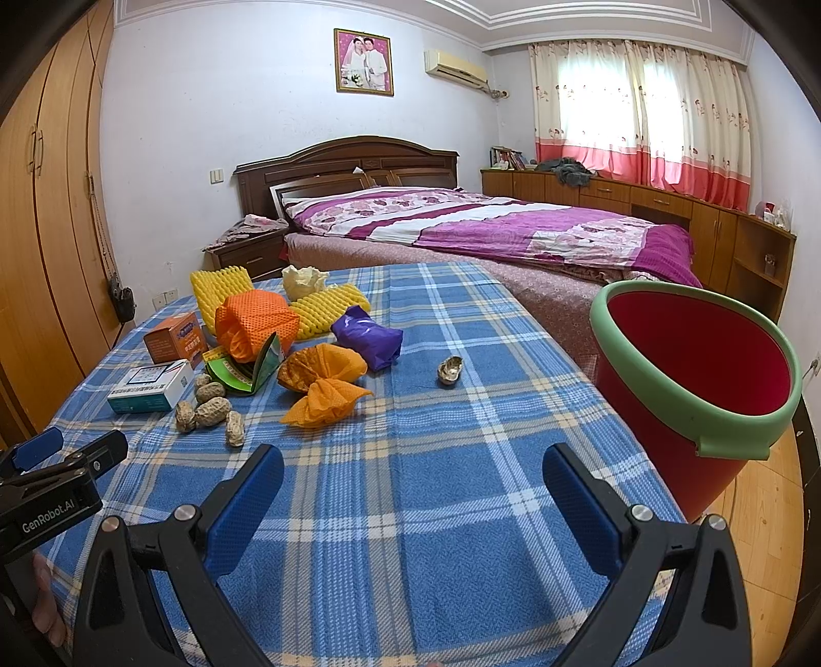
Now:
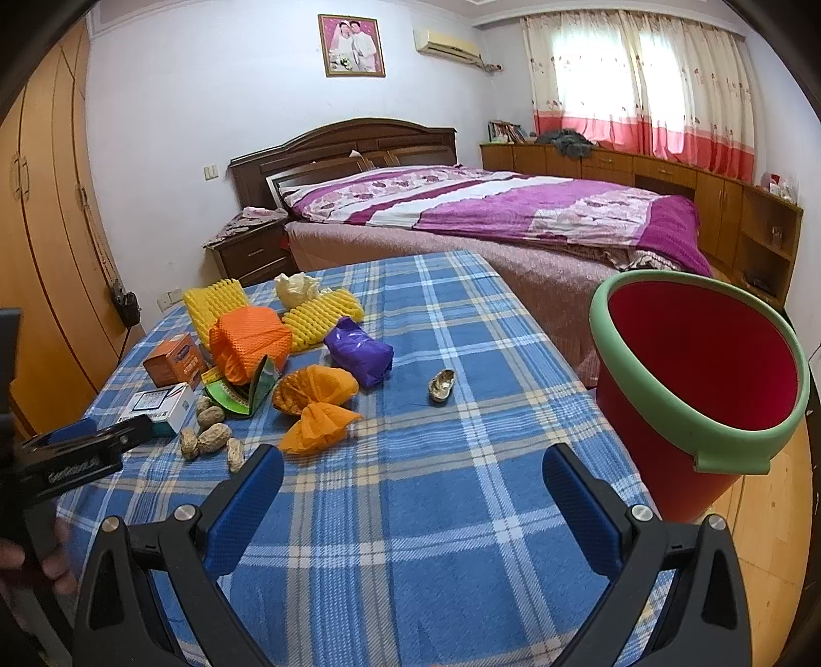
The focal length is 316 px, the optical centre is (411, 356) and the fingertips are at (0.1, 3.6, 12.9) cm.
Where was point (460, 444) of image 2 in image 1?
[470, 423]
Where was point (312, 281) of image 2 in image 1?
[320, 274]
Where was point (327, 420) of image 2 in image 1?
[336, 394]
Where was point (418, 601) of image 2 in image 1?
[433, 575]
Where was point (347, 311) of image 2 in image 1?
[354, 303]
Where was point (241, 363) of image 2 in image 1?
[248, 339]
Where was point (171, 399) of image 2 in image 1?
[169, 374]
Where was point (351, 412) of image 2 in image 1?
[360, 388]
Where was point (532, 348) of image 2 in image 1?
[536, 343]
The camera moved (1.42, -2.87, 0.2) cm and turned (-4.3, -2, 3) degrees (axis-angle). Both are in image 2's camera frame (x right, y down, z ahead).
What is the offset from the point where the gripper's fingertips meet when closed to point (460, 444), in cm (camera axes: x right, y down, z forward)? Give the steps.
Match in image 1: (470, 423)
Lens distortion: small
Without the rotation = (470, 423) rotated by (4.3, 2, -3) degrees = (483, 396)
Shift in y = 396 - 444 = -48 px
Pixels from centre = 396 - 356 = 40 px
Depth = (focal length · move down - pixels from centre · move ahead) / shift = (316 · (-2.87) - 40 · 0.2) / (-48) = (-906.92 - 8) / (-48) = -914.92 / (-48) = 19.1 cm
Right of the camera ≈ 3.1 cm
Down from the camera ≈ 5.5 cm
From the fingertips = (right, down, depth) - fingertips = (3.1, 5.5, 19.1) - (0.1, 3.6, 12.9) = (3.0, 1.9, 6.2) cm
If I closed now, would that point be between the fingertips? no
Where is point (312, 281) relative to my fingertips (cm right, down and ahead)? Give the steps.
Match in image 1: (320, 274)
Lens distortion: small
Without the rotation = (320, 274) rotated by (4.3, 2, -3) degrees = (325, 254)
Shift in y = 254 - 281 = -27 px
Pixels from centre = 254 - 356 = -102 px
Depth = (focal length · move down - pixels from centre · move ahead) / shift = (316 · (-2.87) - (-102) · 0.2) / (-27) = (-906.92 - (-20.4)) / (-27) = -886.52 / (-27) = 32.8 cm
Right of the camera ≈ -11.0 cm
Down from the camera ≈ -8.3 cm
From the fingertips = (right, down, depth) - fingertips = (-11.0, -8.3, 32.8) - (0.1, 3.6, 12.9) = (-11.1, -11.9, 19.9) cm
If I closed now, would that point be between the fingertips? no
